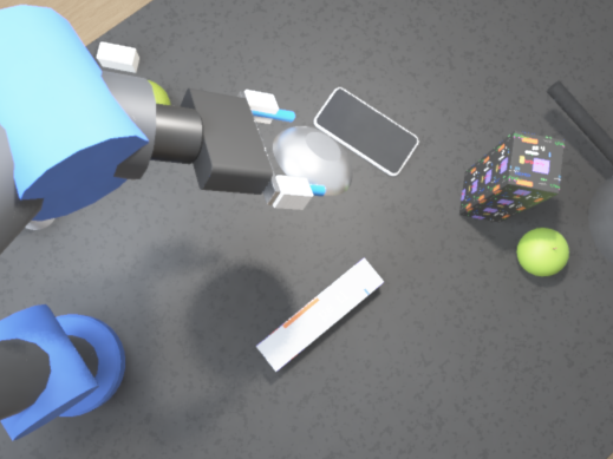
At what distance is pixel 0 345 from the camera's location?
0.604 m

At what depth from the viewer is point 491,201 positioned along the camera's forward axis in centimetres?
82.6

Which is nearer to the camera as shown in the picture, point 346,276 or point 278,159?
point 278,159

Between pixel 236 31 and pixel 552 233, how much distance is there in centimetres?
57.1

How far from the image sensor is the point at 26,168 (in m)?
0.394

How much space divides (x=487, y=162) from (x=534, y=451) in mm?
427

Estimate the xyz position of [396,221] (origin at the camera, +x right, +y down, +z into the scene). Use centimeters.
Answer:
(13.7, -1.3, 92.4)

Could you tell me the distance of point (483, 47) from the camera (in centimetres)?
98.2

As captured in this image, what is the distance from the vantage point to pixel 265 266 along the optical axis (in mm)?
900

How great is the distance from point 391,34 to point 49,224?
0.606 m

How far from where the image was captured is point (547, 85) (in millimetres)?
978

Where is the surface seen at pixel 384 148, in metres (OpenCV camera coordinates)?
(0.120, -0.126, 0.934)

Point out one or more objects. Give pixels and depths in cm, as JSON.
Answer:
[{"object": "block", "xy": [118, 57], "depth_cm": 90.9}, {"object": "bowl", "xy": [313, 158], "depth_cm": 55.6}, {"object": "box", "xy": [513, 177], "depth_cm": 74.1}]

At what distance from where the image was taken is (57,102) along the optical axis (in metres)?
0.400

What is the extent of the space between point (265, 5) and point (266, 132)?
0.212 m

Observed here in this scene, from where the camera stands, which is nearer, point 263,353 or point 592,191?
point 263,353

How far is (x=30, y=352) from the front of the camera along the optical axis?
634 millimetres
